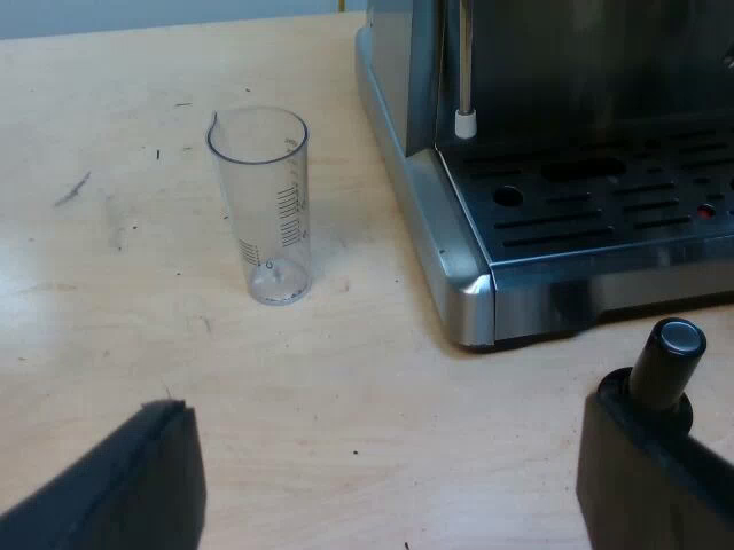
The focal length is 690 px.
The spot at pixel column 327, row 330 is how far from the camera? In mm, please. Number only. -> 419
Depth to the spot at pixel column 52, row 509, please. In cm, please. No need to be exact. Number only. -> 8
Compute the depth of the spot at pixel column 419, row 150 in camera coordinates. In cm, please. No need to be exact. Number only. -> 45
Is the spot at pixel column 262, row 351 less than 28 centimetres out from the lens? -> no
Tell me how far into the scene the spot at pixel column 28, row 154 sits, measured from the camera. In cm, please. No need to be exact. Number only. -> 53
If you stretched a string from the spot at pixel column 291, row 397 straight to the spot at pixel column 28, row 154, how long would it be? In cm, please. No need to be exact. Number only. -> 31
